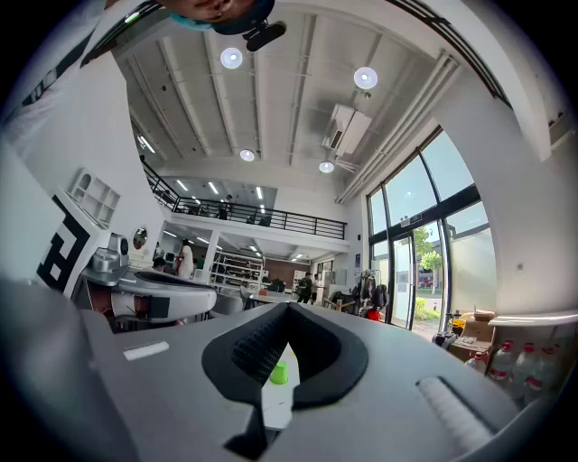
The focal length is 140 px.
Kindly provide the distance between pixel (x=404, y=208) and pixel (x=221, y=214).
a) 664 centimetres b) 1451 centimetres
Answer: a) 664 centimetres
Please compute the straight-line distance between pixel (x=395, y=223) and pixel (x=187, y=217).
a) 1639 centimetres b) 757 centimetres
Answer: b) 757 centimetres
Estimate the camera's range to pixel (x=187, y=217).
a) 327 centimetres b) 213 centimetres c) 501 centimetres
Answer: c) 501 centimetres
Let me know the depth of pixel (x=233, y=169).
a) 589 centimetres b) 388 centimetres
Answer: a) 589 centimetres
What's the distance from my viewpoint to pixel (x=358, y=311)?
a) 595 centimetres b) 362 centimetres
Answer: b) 362 centimetres
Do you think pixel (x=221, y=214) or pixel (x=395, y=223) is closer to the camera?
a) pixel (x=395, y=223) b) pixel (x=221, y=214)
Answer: a) pixel (x=395, y=223)
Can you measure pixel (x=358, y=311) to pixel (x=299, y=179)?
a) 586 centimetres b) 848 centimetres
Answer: a) 586 centimetres
